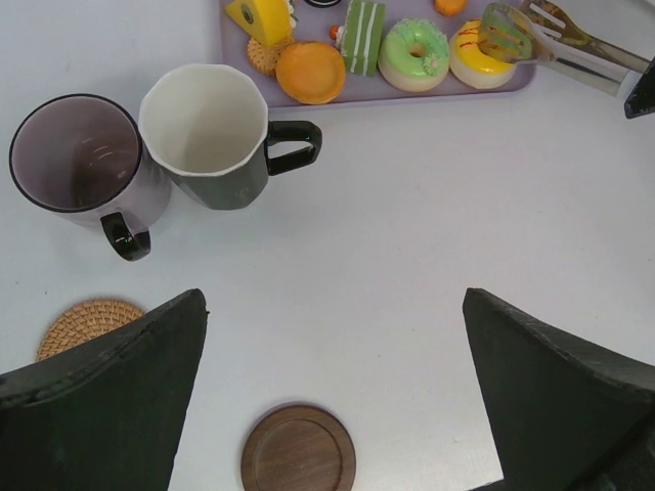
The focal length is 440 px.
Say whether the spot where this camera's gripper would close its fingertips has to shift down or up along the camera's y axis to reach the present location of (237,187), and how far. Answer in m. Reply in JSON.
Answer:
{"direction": "up", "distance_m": 0.060}

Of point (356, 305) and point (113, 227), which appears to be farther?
point (356, 305)

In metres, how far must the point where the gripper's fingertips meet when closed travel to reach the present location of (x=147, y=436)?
0.069

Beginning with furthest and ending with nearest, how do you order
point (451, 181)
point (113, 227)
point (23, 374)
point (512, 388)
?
point (451, 181)
point (113, 227)
point (512, 388)
point (23, 374)

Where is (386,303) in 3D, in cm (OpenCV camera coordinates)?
(5.1, 5.0, 38.0)

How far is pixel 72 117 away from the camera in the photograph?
0.332 metres

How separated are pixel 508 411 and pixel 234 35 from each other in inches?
16.69

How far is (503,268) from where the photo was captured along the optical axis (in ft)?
1.287

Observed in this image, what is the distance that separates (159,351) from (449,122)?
14.91 inches

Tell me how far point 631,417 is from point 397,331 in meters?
0.316

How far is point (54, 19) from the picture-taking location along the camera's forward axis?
0.427 m

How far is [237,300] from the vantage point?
1.231 feet

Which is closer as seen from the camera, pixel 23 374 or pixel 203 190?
pixel 23 374

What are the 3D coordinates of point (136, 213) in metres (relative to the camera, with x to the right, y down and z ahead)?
(-0.146, -0.025, 0.340)

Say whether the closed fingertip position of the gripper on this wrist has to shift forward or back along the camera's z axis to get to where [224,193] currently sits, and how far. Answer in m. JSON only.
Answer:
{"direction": "forward", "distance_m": 0.169}

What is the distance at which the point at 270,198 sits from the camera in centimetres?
39.6

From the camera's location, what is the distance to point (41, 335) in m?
0.361

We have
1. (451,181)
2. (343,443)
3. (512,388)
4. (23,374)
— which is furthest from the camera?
(451,181)

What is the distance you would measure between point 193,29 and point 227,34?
0.034 metres

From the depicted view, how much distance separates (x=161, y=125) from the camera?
1.003 ft

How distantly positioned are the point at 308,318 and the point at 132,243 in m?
0.150

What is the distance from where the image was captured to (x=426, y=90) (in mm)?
420

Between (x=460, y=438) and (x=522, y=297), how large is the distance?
0.134 meters

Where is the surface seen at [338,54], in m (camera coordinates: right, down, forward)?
(0.010, -0.173, 0.398)

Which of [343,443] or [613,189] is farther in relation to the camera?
[613,189]

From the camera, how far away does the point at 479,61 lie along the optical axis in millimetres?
405

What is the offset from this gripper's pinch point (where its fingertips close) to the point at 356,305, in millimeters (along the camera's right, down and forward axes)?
(23, 33, 230)
